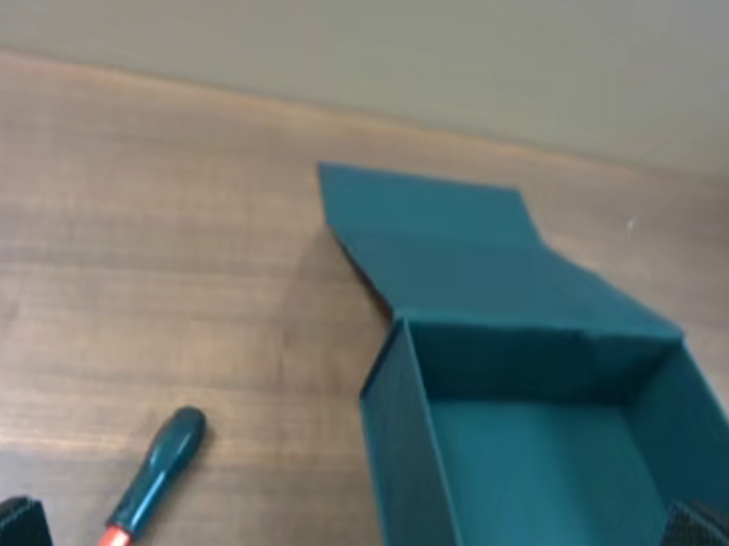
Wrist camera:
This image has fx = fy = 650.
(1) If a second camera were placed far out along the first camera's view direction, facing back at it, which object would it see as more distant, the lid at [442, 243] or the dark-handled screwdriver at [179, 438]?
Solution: the dark-handled screwdriver
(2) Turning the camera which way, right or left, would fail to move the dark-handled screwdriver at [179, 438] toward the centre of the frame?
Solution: right
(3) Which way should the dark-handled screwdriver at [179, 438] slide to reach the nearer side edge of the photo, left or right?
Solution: left
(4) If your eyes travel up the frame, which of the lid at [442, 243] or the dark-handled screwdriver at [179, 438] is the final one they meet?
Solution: the lid
